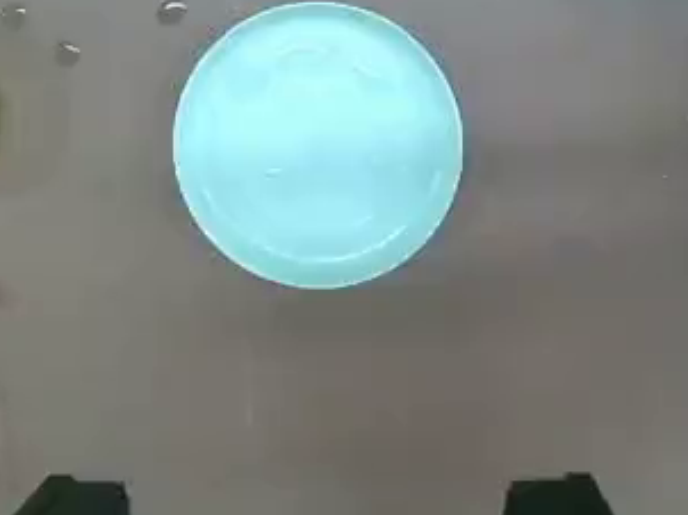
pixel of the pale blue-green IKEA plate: (320,140)
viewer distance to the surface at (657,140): 574 mm.
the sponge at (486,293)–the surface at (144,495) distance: Not in view.
